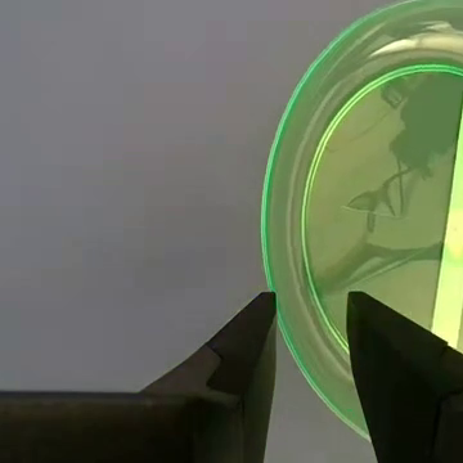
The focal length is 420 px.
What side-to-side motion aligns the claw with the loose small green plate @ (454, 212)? Right 6 centimetres.
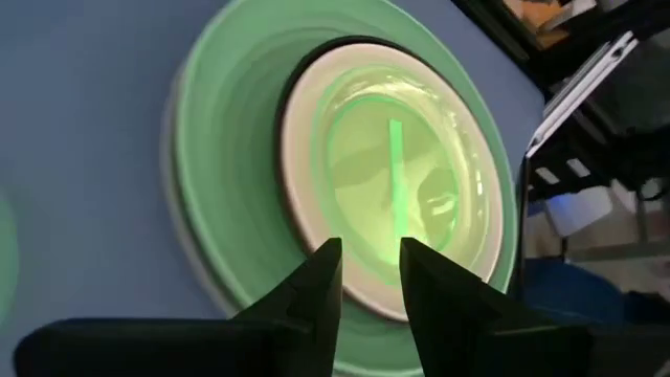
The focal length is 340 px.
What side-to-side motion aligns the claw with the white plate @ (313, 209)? Left 2 centimetres.
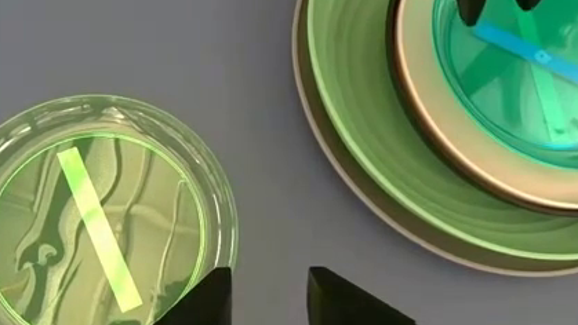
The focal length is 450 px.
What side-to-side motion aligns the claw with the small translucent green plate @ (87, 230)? Left 9 centimetres.
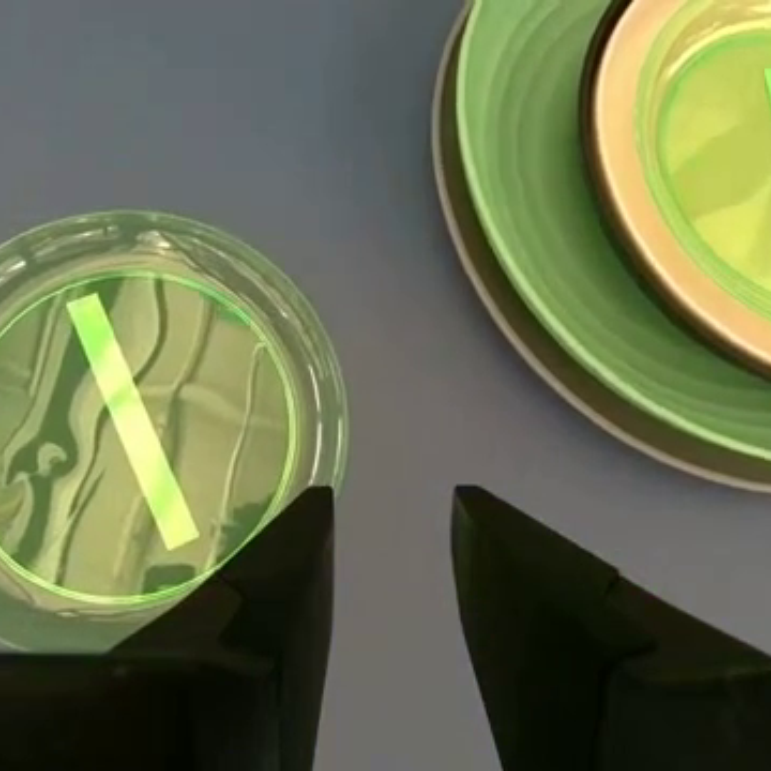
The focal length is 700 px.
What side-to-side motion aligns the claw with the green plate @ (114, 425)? Left 9 centimetres.
